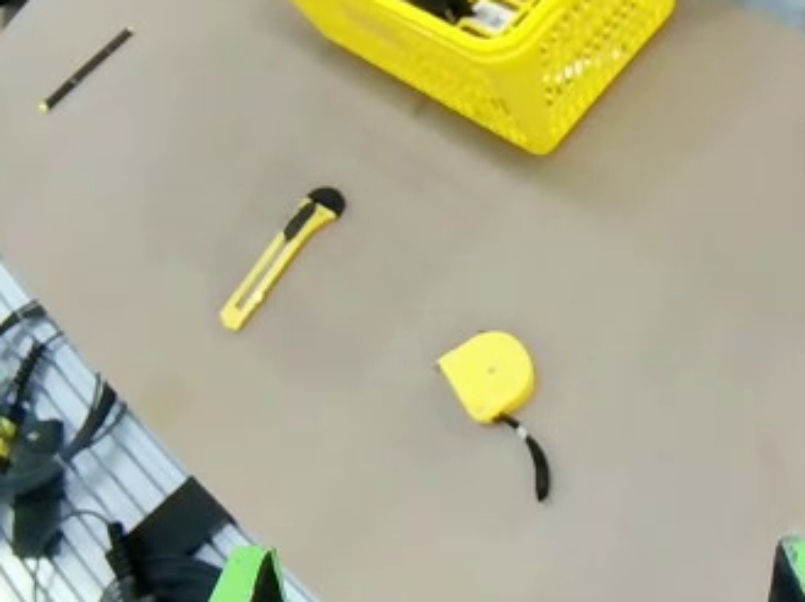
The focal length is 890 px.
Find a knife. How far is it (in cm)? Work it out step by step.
Position in the image: (280, 255)
Opposite edges: (220, 323), (337, 192)
Apparent size = √((337 - 220)² + (323 - 192)²) = 176 px
Physical size ≈ 14.6 cm
Distance = focal length × physical size / apparent size = 890 × 14.6 / 176 = 73.8 cm
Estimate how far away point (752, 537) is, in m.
0.564
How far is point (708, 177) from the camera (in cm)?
67.5
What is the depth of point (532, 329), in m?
0.656
